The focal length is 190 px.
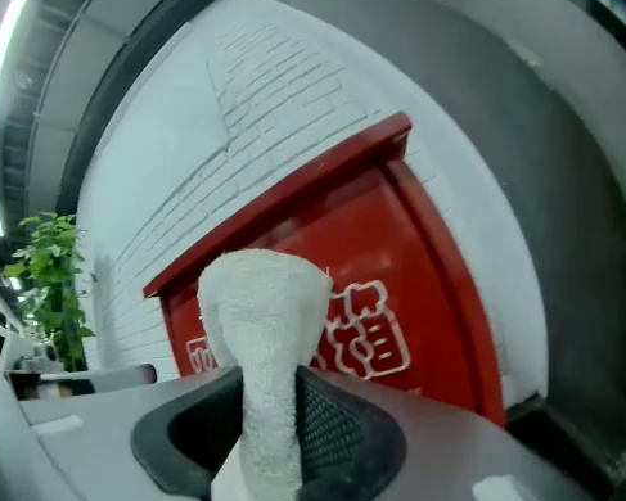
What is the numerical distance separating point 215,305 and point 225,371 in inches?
1.38

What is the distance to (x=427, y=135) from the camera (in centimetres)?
34.2

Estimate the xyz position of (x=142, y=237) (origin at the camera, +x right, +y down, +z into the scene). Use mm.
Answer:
(-739, -80, 653)

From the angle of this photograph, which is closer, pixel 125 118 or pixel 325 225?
pixel 325 225

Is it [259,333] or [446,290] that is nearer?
[259,333]

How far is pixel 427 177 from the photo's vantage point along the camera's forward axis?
0.34 m

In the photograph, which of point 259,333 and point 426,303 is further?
point 426,303

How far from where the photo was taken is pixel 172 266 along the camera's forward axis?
0.615 ft

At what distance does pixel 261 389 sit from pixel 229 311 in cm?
4.1

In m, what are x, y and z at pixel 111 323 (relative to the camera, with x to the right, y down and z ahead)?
(-1.263, 0.441, 0.768)

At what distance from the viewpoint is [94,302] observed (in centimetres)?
93.9

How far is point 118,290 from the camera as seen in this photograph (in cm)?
72.6

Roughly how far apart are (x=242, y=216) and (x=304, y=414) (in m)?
0.15

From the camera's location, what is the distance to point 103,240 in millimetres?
890

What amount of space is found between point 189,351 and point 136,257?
805 millimetres

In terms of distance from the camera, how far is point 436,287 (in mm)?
120

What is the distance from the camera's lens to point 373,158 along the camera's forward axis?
144mm

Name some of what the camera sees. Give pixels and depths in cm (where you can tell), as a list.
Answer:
- box (405,272): 12.7 cm
- green plant (52,272)
- cloth (257,337): 8.4 cm
